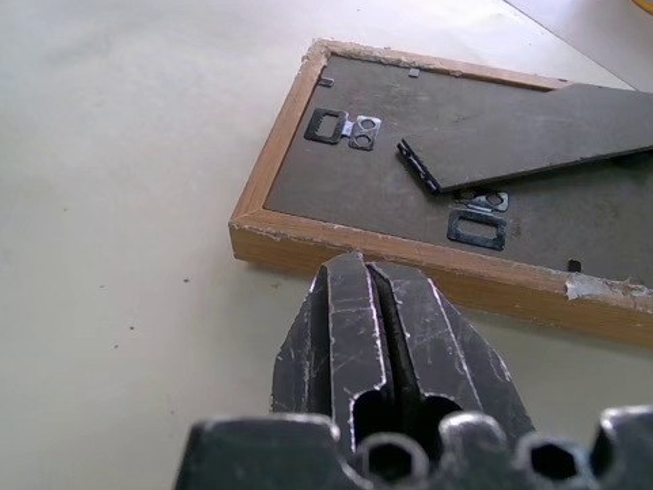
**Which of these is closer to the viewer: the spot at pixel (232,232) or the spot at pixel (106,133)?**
spot at pixel (232,232)

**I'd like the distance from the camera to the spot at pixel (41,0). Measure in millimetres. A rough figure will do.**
299

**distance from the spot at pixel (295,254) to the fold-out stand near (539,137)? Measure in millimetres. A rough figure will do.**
106

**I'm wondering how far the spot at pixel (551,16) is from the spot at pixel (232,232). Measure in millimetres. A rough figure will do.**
250

